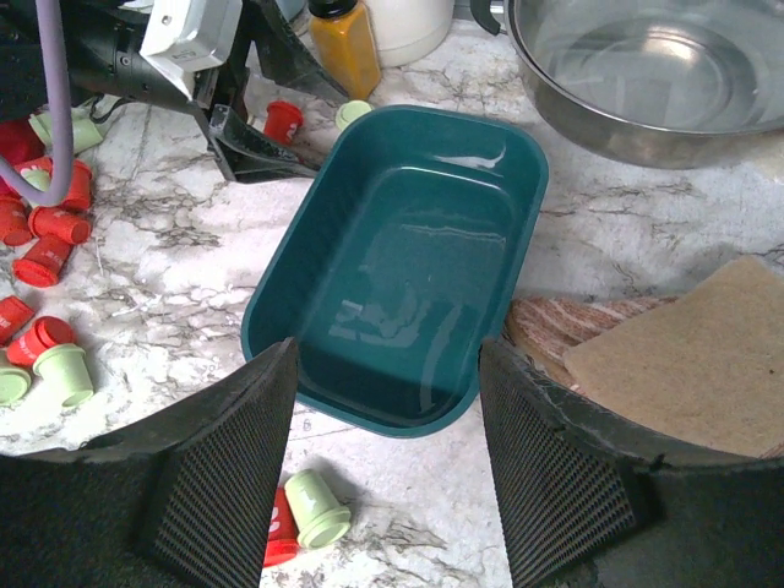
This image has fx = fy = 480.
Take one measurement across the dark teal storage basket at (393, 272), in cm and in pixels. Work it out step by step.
Real span ≈ 16.1 cm
Opposite edges: (292, 224), (507, 303)
Apparent span = √((507 − 292)² + (303 − 224)²) = 229 px
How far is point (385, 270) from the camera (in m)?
0.396
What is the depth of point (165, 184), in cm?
48.0
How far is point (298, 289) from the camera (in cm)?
36.9
